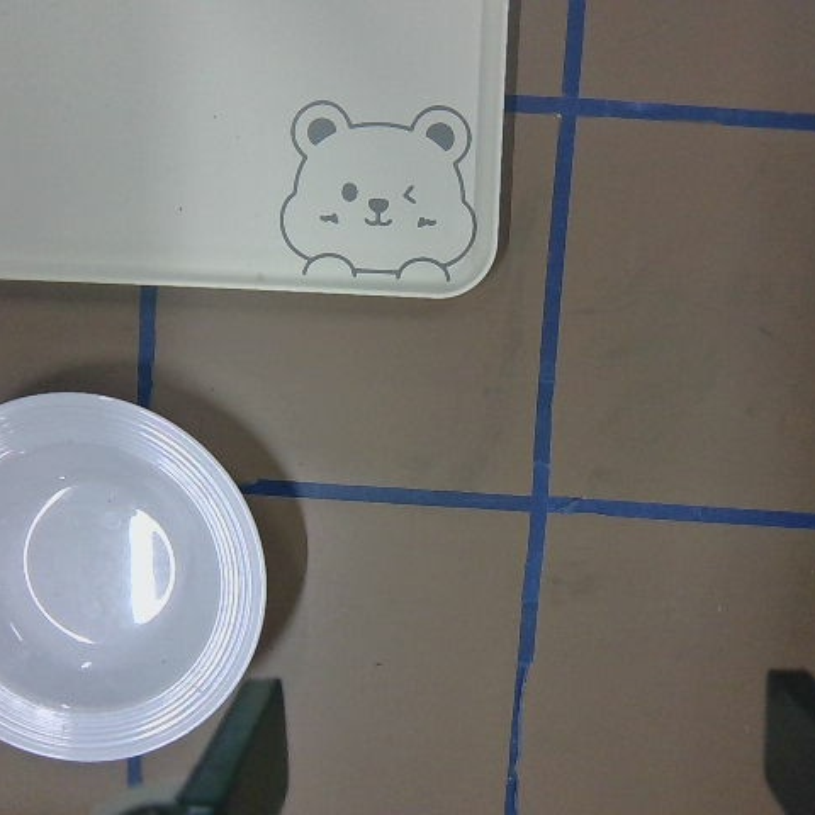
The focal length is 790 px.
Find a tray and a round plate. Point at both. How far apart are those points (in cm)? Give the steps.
Tray: at (170, 136), depth ~ 46.1 cm
Round plate: at (75, 593), depth ~ 48.6 cm
Offset in the image plane ~ 28.1 cm
Depth offset = 48.6 - 46.1 = 2.5 cm
Straight-line distance = sqrt(offset in the image plane**2 + depth offset**2) = sqrt(28.1**2 + 2.5**2) = 28.2 cm
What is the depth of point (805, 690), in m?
0.135
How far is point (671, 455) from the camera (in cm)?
48.4
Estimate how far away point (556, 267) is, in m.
0.472
